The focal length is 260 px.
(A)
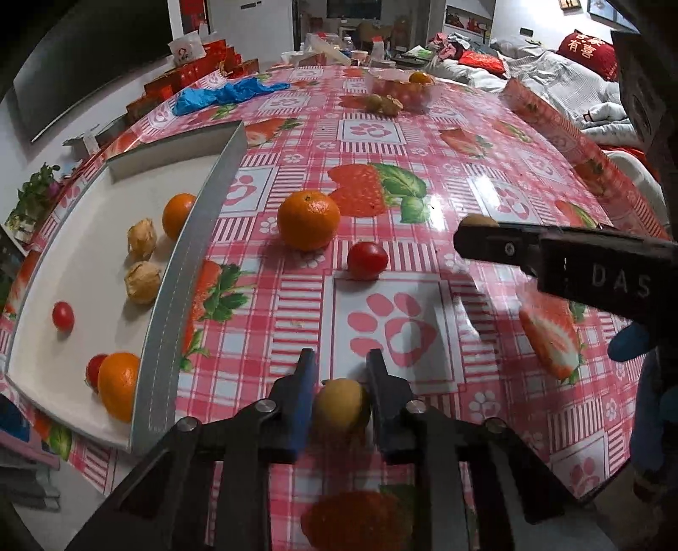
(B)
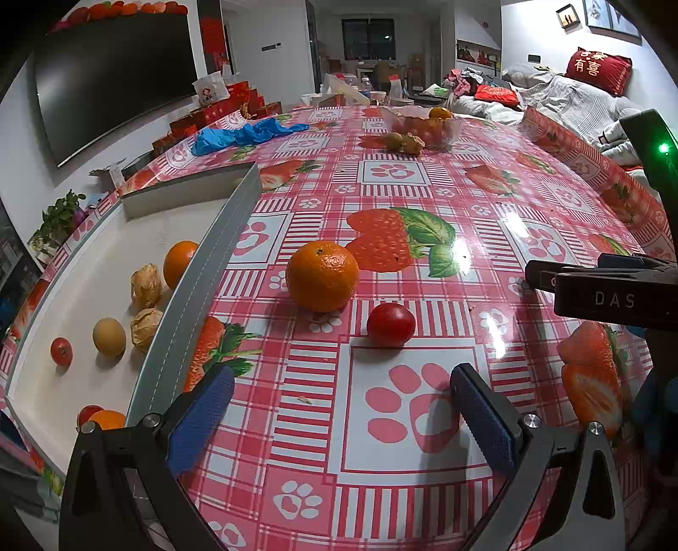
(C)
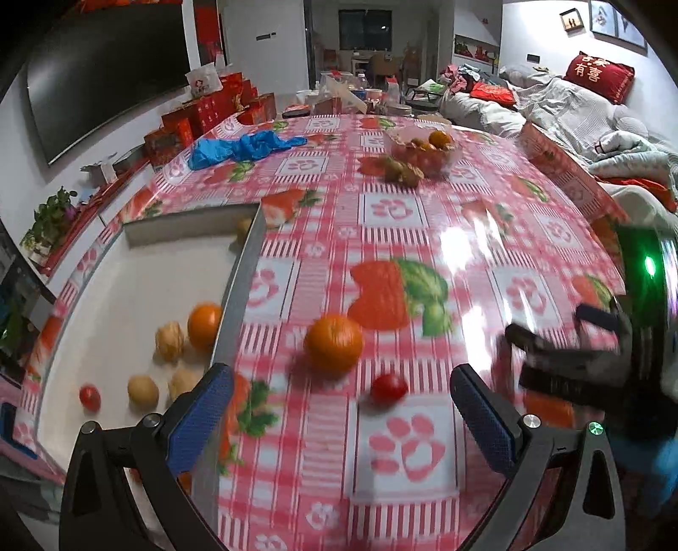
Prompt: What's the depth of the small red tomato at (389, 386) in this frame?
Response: 5.8 inches

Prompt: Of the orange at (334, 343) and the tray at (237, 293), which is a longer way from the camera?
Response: the tray

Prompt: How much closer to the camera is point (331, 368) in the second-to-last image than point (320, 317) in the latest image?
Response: 3.1 inches

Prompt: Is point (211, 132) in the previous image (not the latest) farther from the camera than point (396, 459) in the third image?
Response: yep

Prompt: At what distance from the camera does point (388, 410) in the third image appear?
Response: 6.1 inches

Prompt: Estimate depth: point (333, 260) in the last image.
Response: 9.4 inches

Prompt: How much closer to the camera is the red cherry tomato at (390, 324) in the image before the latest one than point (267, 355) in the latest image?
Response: 2.4 inches

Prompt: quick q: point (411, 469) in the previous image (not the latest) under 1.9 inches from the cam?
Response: nope

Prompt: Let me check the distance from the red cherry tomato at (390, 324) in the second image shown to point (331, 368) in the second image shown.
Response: 1.4 inches

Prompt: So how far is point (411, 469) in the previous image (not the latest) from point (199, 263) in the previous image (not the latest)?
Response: 6.0 inches

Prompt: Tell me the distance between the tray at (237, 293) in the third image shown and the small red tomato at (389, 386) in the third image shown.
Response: 5.0 inches

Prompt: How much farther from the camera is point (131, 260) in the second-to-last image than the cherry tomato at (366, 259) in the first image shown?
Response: 2.0 inches

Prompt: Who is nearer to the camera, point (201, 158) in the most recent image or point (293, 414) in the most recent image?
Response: point (293, 414) in the most recent image

